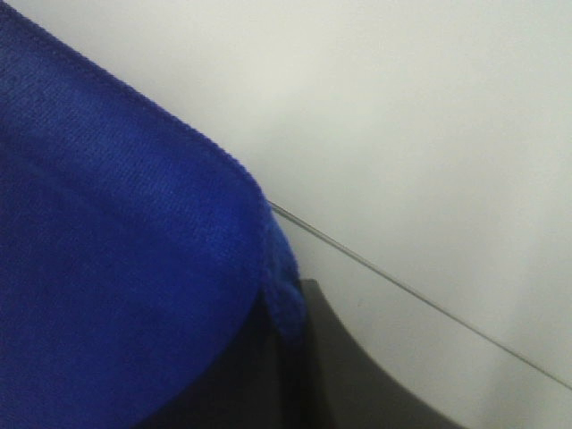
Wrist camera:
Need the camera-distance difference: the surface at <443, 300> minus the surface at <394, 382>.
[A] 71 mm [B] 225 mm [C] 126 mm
C
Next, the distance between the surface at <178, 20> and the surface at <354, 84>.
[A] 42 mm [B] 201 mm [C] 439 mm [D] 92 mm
D
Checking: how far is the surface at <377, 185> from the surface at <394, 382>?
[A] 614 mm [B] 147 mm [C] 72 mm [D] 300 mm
B
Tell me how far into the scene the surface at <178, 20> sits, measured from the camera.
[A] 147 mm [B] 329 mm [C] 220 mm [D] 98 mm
C
